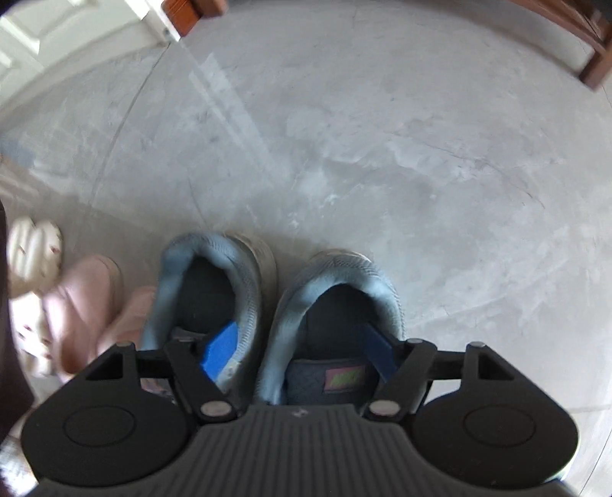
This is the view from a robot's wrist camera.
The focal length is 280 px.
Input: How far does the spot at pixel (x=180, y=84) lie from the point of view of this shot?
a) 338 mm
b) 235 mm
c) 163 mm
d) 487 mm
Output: a
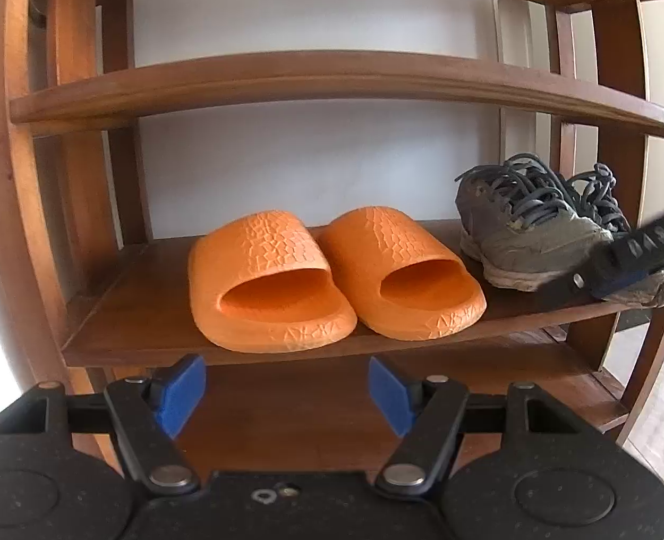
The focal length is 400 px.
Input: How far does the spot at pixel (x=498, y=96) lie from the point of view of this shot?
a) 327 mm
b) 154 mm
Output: a
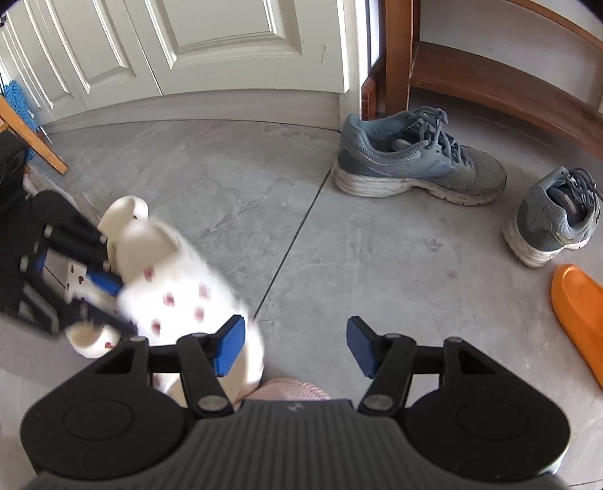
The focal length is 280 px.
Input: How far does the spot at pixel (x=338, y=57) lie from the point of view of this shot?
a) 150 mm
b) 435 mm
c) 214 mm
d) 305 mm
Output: d
